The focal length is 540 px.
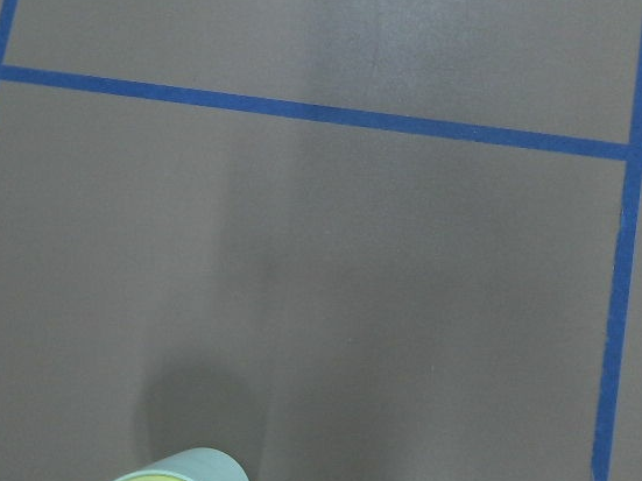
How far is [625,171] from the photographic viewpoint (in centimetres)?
31.8

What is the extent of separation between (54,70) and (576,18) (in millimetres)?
327

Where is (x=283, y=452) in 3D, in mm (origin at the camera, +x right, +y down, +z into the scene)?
(-22, 123, 308)

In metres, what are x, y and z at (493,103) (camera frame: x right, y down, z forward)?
(0.103, -0.082, 0.327)

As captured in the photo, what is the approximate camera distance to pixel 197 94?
33.7 cm

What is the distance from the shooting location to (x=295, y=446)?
0.309m

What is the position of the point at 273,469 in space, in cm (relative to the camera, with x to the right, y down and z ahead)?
(-2.8, 13.3, 30.8)

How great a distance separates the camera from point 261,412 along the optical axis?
312 millimetres

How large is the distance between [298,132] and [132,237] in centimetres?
12.1

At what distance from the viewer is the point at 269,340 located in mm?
317

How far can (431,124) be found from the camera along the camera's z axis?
0.327 meters

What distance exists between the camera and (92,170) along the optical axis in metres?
0.335

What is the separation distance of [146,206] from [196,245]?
0.040 m

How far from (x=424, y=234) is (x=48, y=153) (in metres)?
0.241

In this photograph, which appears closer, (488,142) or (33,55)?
(488,142)

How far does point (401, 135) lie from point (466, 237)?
72 mm

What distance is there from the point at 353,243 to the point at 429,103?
9.7cm

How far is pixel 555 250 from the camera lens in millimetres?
314

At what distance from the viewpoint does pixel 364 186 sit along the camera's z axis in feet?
1.066

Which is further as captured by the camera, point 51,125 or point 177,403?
point 51,125

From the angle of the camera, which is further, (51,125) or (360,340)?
(51,125)
